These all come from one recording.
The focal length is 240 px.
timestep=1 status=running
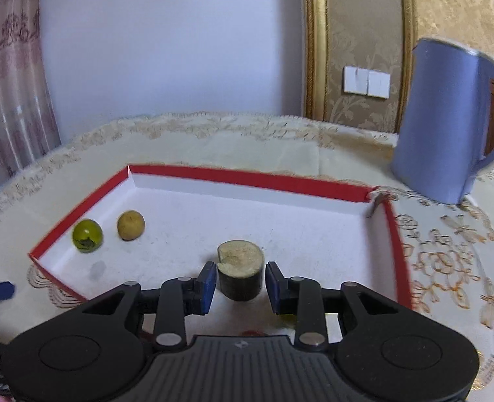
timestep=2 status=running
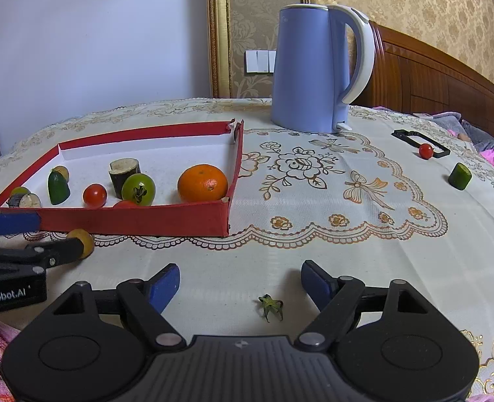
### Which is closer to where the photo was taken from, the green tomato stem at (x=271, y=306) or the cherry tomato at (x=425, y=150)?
The green tomato stem

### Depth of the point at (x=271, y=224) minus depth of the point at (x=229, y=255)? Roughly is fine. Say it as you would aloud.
Three centimetres

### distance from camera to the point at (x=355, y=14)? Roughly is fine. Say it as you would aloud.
Twenty-five centimetres

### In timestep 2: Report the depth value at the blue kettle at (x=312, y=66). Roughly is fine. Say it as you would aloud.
Thirty-four centimetres

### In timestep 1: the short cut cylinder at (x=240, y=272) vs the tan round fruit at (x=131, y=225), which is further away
The tan round fruit

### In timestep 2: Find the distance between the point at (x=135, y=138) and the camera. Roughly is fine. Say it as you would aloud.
Thirty-two centimetres

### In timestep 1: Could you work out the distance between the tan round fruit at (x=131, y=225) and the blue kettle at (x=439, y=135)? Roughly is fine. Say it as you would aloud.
Thirty-eight centimetres

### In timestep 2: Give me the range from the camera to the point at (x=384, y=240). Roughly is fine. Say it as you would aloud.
Eighteen centimetres

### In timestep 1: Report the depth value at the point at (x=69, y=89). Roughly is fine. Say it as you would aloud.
Eighty-five centimetres

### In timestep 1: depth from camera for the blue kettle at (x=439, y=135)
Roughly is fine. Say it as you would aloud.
Twenty-four centimetres

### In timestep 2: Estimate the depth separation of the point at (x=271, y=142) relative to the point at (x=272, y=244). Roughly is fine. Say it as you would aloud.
Seventeen centimetres

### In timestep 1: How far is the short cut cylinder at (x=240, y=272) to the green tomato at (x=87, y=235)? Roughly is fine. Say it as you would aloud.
Fifteen centimetres

